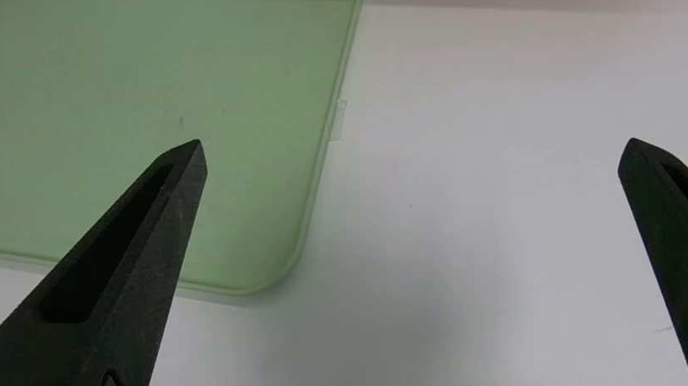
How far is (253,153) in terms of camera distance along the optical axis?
1.158ft

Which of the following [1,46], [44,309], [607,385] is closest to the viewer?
[44,309]

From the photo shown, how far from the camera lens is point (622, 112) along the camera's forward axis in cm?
32.2

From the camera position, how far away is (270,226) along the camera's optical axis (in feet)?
1.078

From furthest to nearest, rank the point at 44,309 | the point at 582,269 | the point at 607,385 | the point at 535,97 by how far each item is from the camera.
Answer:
the point at 535,97 → the point at 582,269 → the point at 607,385 → the point at 44,309

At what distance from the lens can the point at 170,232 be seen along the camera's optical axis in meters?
0.102

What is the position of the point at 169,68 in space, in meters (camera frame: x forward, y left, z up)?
(0.397, 0.126, 0.090)

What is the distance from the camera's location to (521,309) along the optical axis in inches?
11.15

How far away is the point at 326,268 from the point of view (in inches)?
12.32

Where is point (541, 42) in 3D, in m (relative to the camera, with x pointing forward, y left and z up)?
(0.355, -0.131, 0.100)

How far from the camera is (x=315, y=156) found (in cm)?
34.3

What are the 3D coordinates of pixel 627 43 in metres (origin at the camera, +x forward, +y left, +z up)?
(0.342, -0.183, 0.097)

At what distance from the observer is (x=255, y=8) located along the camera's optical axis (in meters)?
0.409

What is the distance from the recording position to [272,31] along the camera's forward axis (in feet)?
1.297

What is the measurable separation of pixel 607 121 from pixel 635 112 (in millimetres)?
18

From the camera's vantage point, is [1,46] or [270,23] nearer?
[270,23]

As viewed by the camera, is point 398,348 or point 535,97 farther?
point 535,97

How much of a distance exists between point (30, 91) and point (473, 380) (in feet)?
1.215

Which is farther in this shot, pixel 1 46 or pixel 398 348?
pixel 1 46

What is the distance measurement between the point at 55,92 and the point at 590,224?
0.376m

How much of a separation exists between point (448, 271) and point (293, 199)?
0.335 feet

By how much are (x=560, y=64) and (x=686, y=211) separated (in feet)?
0.912

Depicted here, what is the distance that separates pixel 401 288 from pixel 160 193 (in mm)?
214
